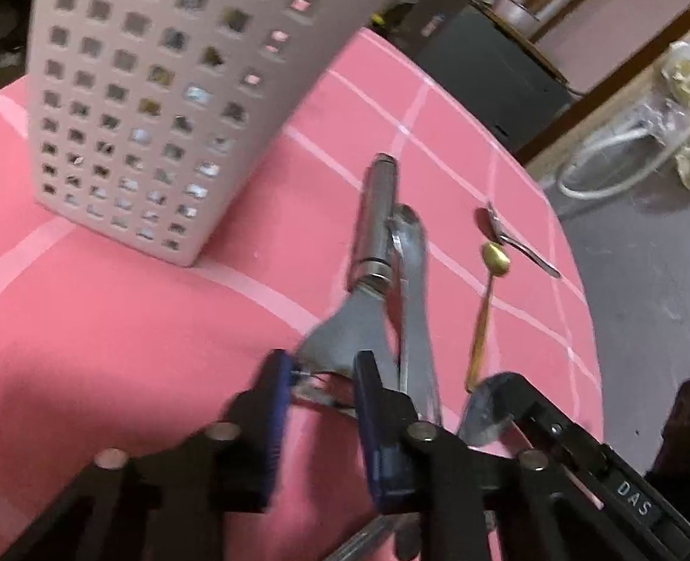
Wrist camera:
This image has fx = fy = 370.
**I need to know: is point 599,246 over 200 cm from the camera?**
No

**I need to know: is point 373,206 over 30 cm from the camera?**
No

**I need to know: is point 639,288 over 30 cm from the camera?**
Yes

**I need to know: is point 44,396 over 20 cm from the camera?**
No

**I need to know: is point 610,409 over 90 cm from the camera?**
No

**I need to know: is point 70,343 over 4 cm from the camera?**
Yes

